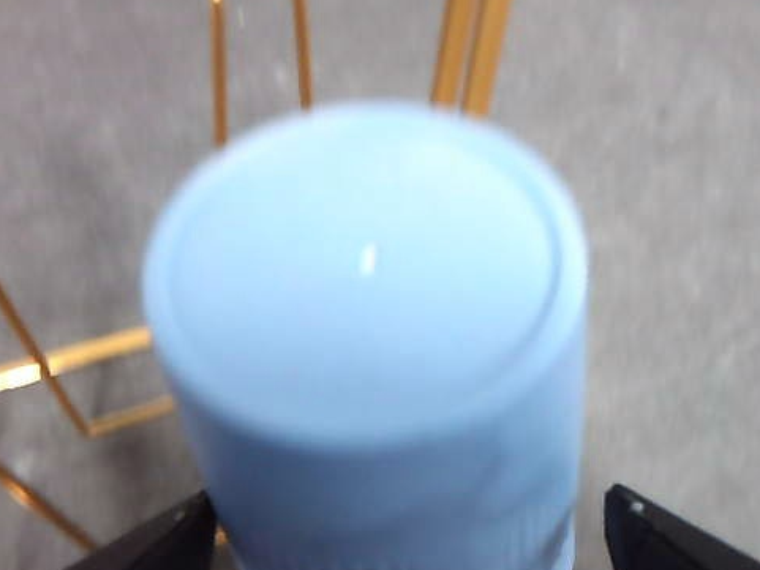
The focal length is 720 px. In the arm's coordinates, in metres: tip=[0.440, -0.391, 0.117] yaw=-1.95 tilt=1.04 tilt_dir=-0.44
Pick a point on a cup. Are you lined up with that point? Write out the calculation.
Cup: at (368, 384)
Spot straight below the gripper: (411, 512)
Error right in the image ~ -0.009 m
Error up in the image ~ -0.011 m, after correcting for the viewing angle (in raw pixels, the point is above the landing spot)
Image right, in the arm's axes = (cos(yaw), sin(yaw)) = (cos(-1.95), sin(-1.95)) = (-0.370, -0.929)
Image up, in the arm's axes = (-sin(yaw), cos(yaw)) = (0.929, -0.370)
Move = error right * image right + error up * image up = -0.009 * (-0.370, -0.929) + (-0.011) * (0.929, -0.370) = (-0.007, 0.012) m
New position = tip + move = (0.440, -0.391) + (-0.007, 0.012) = (0.433, -0.379) m
Length of the move = sqrt((-0.007)**2 + 0.012**2) = 0.014 m
Lined up (within 0.02 m)? 0.014 < 0.02, so yes
